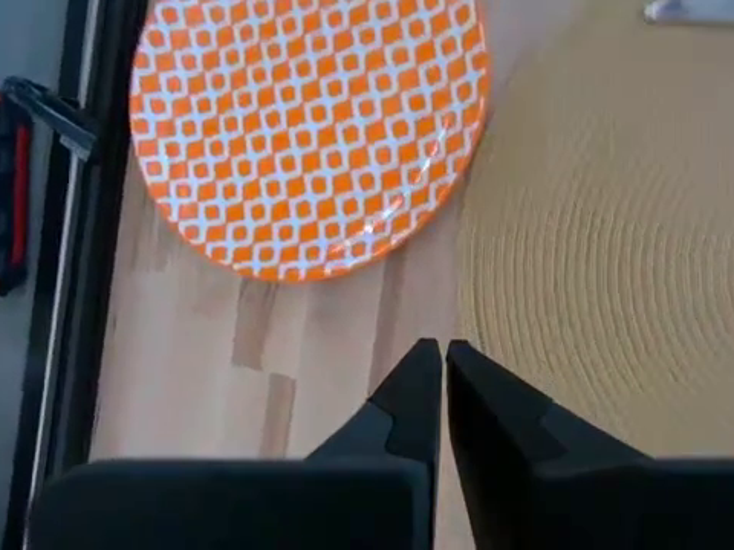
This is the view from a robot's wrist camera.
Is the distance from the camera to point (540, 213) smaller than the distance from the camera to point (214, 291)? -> yep
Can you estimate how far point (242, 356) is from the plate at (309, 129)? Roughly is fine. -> 6 inches
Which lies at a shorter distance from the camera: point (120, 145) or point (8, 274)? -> point (120, 145)
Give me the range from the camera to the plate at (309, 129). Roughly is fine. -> 11 inches
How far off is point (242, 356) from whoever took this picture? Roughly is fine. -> 12 inches
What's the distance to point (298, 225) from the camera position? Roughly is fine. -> 11 inches
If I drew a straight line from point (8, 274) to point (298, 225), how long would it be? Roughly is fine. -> 55 inches
